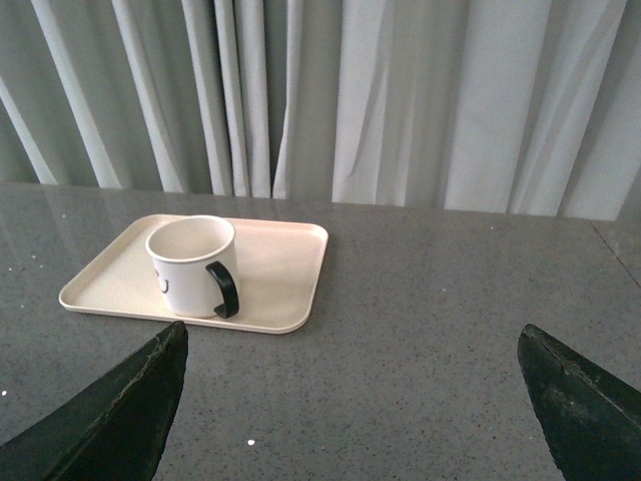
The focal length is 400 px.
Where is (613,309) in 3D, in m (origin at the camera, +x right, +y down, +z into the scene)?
(0.341, 0.074, 0.460)

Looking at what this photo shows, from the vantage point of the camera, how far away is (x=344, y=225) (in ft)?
2.079

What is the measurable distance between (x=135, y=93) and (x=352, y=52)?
381mm

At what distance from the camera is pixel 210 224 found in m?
0.476

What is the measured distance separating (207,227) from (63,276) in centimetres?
22.1

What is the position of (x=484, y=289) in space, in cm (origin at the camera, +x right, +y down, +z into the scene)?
(20.2, 5.4, 49.3)

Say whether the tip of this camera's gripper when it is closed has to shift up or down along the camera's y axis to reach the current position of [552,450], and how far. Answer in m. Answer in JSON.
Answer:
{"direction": "down", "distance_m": 0.023}

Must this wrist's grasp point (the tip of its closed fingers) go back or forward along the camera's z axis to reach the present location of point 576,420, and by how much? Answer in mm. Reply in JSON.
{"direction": "back", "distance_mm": 21}

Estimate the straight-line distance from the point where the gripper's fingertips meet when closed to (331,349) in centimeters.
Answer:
32.4

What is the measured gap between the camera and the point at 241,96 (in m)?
0.628

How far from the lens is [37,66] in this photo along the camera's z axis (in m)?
0.685

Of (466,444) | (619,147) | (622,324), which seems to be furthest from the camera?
(619,147)

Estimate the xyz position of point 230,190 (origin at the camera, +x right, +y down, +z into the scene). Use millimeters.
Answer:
(-166, -100, 737)

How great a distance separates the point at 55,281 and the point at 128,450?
0.541 m

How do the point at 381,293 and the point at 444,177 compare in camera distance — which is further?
the point at 444,177

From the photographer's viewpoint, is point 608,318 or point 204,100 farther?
point 204,100

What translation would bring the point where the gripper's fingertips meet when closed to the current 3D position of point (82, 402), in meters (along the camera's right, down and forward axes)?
(-0.050, 0.005, -0.031)

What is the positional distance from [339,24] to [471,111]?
223 millimetres

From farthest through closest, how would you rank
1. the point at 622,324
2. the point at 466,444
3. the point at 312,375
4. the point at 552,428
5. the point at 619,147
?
1. the point at 619,147
2. the point at 622,324
3. the point at 312,375
4. the point at 466,444
5. the point at 552,428

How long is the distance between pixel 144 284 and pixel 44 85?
47.1cm

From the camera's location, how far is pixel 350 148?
624 mm

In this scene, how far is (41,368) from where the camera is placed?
0.395 metres

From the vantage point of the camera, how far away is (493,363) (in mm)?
395

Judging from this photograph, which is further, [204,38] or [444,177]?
[444,177]

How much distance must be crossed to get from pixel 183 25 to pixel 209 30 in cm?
4.9

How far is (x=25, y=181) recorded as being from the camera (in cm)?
81.7

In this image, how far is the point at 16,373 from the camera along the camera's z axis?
0.391 m
